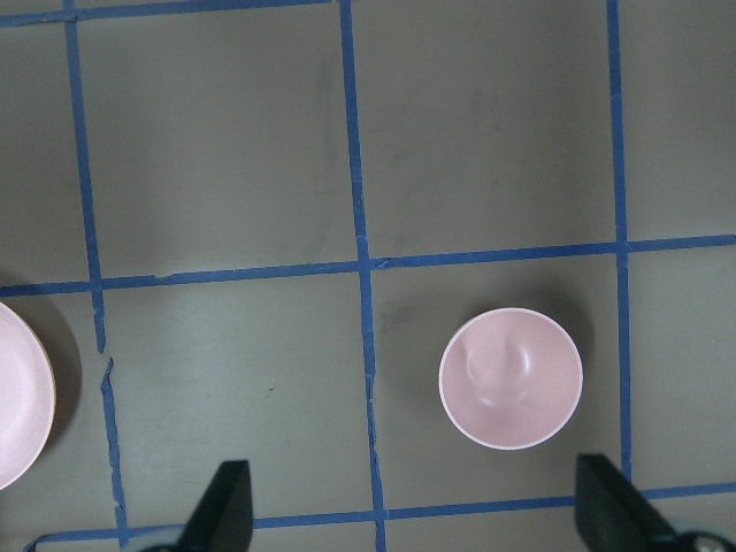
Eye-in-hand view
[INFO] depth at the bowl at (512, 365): 48.1 centimetres.
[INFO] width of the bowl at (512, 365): 11.7 centimetres.
